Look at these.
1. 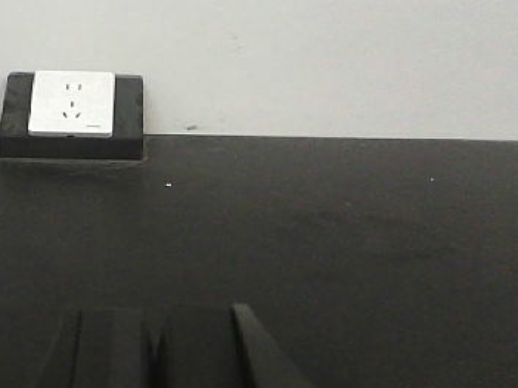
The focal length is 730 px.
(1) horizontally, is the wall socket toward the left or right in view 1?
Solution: left
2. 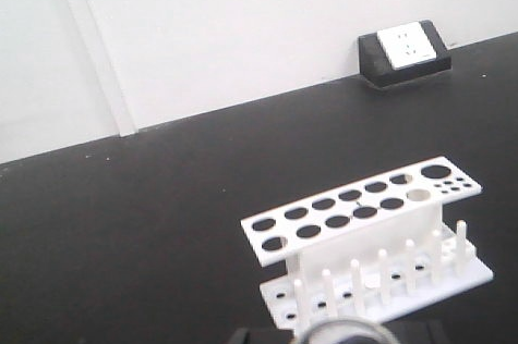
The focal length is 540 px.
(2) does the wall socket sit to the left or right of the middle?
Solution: right
